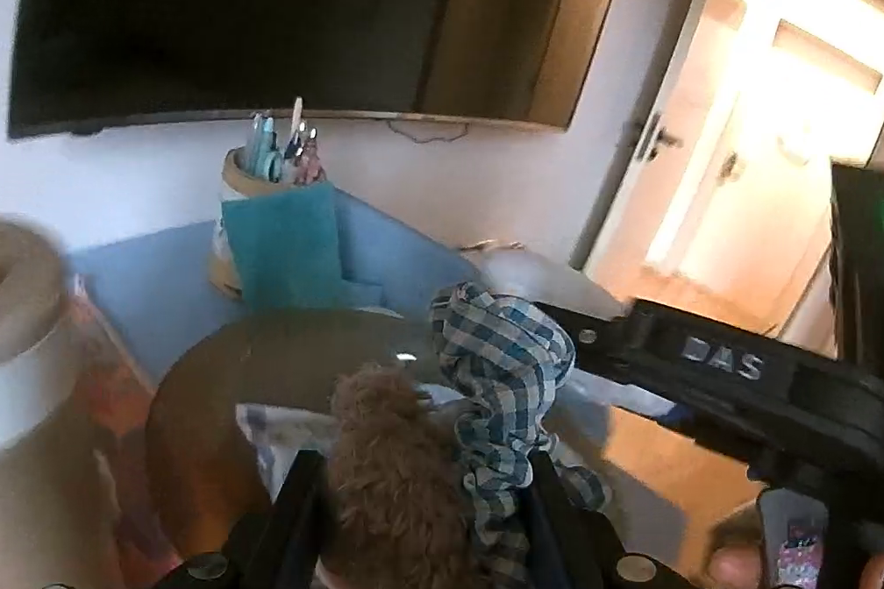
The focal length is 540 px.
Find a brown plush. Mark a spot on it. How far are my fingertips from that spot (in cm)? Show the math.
Where the fingertips would meet: at (416, 470), depth ≈ 13.1 cm
Brown plush: at (397, 561), depth ≈ 9.4 cm
Forward = object depth - fingertip depth = 9.4 - 13.1 = -3.7 cm
Right of the fingertips ≈ -0.3 cm
Down from the fingertips ≈ 0.8 cm
Straight-line distance = sqrt(forward^2 + right^2 + down^2) = sqrt((-3.7)^2 + (-0.3)^2 + 0.8^2) = 3.8 cm
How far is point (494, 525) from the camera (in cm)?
9.6
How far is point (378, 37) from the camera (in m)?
0.503
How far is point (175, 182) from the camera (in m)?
0.523
